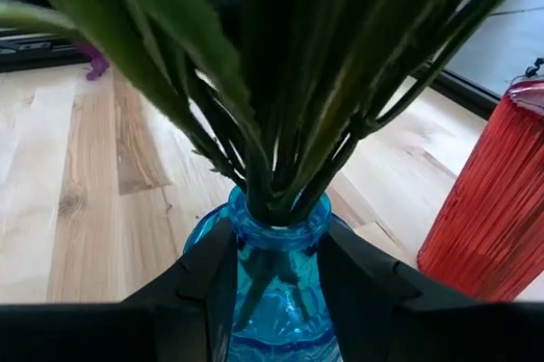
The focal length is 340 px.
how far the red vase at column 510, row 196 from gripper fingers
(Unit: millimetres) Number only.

110

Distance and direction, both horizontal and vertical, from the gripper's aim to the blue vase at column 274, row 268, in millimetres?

2 left, then 3 down

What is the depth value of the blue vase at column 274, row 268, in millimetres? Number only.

98

